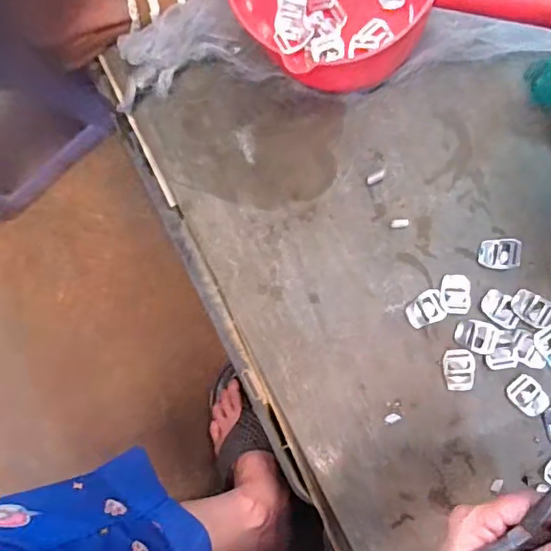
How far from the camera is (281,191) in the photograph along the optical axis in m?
0.550

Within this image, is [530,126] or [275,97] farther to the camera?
[275,97]

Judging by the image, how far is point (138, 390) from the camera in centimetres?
71.9

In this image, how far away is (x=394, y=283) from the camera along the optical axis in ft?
1.646

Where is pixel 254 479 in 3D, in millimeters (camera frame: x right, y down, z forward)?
(-22, 236, 577)

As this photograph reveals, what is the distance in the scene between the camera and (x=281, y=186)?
0.552 metres

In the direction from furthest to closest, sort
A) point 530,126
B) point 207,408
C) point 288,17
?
point 207,408 → point 288,17 → point 530,126

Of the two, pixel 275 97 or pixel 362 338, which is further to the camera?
pixel 275 97

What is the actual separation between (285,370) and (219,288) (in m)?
0.111

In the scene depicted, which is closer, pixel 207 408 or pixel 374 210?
pixel 374 210

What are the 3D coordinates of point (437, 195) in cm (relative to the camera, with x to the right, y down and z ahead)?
(16.1, -7.6, 50.5)

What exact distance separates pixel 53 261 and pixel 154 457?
0.997 ft

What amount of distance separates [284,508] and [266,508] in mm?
30

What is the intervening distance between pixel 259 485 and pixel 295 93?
0.418 m

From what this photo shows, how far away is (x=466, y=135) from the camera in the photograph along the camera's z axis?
49.9 centimetres

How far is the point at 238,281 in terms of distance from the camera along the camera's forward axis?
55.2cm

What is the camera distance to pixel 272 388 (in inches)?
20.63

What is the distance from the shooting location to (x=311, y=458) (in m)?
0.498

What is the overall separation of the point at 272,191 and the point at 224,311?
13.3cm

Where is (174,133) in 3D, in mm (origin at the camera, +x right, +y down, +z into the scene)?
(-99, -143, 592)

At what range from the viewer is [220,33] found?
1.848 feet

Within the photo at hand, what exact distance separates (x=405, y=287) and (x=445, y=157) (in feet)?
0.432

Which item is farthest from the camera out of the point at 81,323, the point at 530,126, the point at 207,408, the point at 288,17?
the point at 81,323
